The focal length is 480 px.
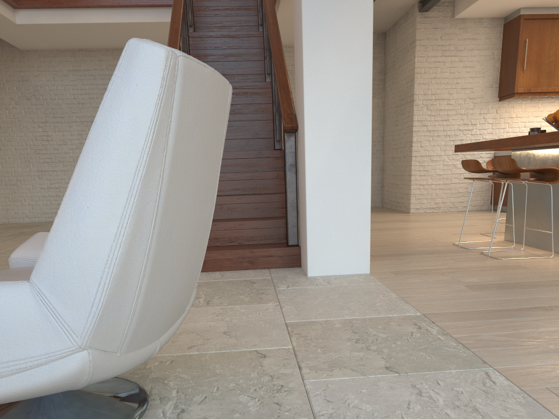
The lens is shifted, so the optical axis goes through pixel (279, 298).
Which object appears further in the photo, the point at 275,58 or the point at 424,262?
the point at 275,58

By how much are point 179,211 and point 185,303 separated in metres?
0.39

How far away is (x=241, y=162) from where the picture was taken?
4.42m

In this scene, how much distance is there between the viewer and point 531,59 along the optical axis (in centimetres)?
680

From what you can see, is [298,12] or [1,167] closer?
[298,12]

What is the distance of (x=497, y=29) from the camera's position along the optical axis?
23.2 ft

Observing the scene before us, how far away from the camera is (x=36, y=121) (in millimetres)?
8288

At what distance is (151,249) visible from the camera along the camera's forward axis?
1.08 meters

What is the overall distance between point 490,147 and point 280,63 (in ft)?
6.23

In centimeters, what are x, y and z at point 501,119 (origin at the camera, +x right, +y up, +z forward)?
(345, 278, 740)

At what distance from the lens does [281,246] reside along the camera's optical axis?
12.1ft

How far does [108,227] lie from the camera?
99cm

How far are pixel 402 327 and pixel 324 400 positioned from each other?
83 cm

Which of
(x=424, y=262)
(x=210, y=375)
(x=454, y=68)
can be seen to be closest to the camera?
(x=210, y=375)

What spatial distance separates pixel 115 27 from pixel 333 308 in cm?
654

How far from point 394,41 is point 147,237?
8309mm

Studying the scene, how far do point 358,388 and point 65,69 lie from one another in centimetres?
868

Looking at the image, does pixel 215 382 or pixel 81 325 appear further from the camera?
pixel 215 382

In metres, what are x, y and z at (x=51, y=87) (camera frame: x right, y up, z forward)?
(-3.91, 3.63, 8.17)

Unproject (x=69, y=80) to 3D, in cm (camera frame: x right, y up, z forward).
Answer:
(-361, 374, 817)

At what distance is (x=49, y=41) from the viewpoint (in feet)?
24.7

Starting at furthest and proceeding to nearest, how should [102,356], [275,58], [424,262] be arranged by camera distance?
[275,58] > [424,262] > [102,356]

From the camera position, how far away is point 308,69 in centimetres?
302
